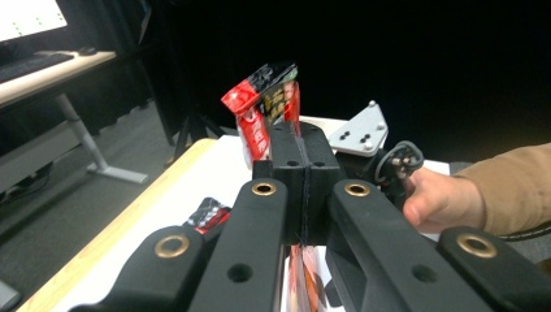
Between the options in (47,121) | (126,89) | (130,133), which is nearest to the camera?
(47,121)

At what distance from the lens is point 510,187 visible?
28.8cm

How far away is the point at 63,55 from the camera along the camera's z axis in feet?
4.08

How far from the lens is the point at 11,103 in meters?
0.90

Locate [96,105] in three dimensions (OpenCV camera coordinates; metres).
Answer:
(-1.386, -0.391, 2.172)

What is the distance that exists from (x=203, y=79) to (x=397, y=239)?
153.1 centimetres

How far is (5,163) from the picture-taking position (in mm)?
1363

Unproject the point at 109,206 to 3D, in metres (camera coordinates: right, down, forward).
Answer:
(-0.921, 0.276, 1.558)

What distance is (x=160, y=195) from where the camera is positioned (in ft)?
1.90

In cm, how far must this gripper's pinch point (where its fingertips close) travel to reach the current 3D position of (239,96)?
32.3

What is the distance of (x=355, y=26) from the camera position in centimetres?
100.8

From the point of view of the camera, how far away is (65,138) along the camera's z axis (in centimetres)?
159.3

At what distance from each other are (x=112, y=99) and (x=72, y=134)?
0.76 m

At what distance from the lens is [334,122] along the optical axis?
53.7 centimetres

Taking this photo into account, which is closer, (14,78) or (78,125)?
(14,78)

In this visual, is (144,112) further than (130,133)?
Yes

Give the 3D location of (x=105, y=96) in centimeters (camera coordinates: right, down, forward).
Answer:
(-135.4, -47.5, 223.7)

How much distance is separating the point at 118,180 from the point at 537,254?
2094mm

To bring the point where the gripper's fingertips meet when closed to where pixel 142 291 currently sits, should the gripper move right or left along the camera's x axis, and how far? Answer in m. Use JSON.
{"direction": "left", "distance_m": 0.028}

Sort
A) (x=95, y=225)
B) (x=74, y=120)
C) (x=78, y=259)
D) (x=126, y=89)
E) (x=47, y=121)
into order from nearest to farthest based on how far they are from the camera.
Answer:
(x=78, y=259) → (x=95, y=225) → (x=74, y=120) → (x=47, y=121) → (x=126, y=89)

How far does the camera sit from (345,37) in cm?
104.2

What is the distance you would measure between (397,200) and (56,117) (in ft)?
7.52

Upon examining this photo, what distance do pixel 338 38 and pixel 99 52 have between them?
105.2cm

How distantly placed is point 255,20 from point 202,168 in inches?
32.15

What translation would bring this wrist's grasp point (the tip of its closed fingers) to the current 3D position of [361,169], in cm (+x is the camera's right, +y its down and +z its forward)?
(7.4, 1.7, 15.0)

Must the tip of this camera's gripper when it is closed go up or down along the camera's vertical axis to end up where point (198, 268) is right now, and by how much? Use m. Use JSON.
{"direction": "down", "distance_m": 0.027}

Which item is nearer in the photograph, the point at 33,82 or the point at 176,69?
the point at 33,82
